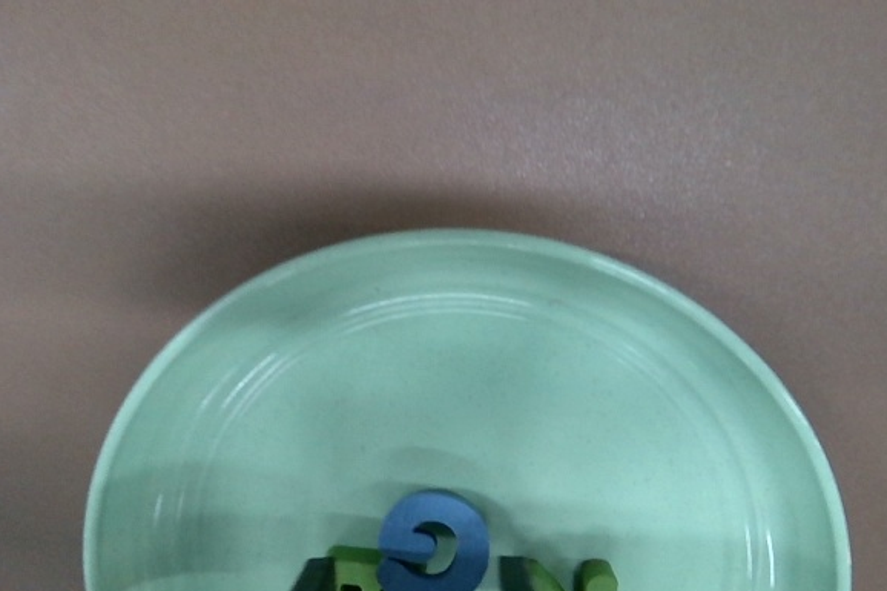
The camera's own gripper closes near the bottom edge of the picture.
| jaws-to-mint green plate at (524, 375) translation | right by 2.9 centimeters, then up by 5.9 centimeters, then forward by 0.2 centimeters |
